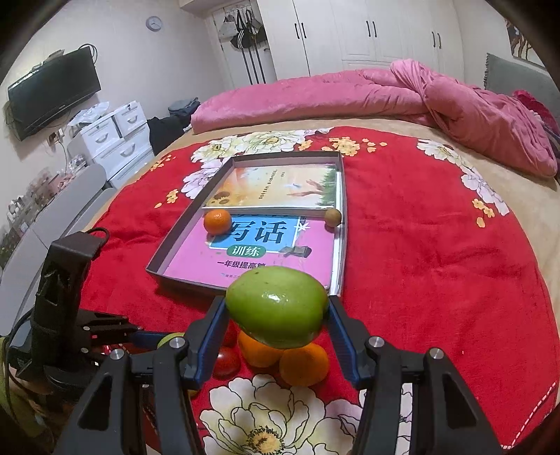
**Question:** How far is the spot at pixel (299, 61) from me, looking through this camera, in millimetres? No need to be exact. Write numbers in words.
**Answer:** one thousand eight hundred twenty millimetres

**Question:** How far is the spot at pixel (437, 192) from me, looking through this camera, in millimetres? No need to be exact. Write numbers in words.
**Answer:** two hundred sixty-five millimetres

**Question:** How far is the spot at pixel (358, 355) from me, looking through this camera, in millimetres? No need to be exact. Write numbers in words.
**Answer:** sixty-eight millimetres

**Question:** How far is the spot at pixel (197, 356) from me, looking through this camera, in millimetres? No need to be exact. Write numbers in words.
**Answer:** seventy millimetres

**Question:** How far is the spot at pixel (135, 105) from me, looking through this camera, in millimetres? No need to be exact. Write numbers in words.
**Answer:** one thousand seventy-two millimetres

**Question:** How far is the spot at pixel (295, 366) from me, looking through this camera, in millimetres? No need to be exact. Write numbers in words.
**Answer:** one hundred forty-five millimetres

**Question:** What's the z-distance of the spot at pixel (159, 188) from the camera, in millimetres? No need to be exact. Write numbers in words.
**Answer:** four hundred forty-one millimetres

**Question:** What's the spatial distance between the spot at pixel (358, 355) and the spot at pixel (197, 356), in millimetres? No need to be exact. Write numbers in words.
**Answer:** sixty millimetres

